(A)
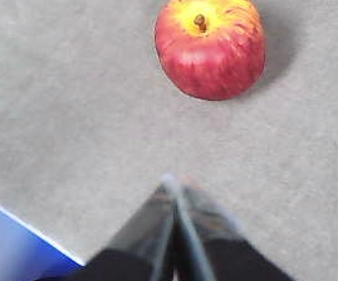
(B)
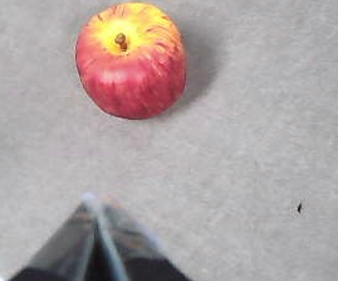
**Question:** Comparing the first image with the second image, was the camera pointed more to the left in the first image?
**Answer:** yes

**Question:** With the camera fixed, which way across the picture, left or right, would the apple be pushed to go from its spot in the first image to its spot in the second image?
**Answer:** left

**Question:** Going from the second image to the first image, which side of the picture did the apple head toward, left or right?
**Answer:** right

